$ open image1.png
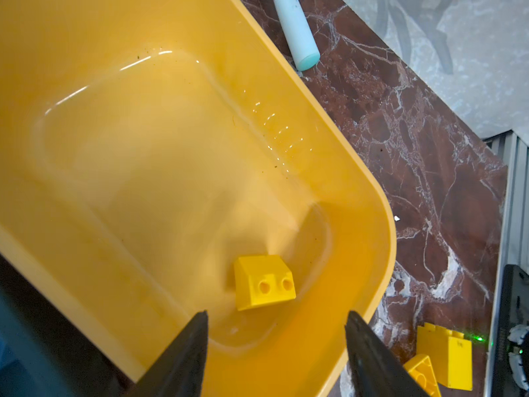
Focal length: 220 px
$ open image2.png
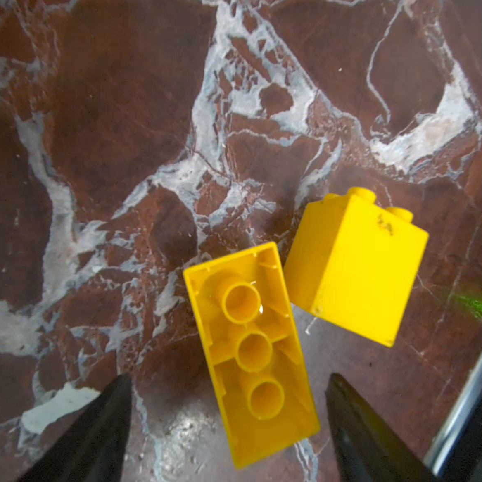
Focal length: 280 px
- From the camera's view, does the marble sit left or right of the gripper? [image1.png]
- right
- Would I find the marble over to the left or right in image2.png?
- left
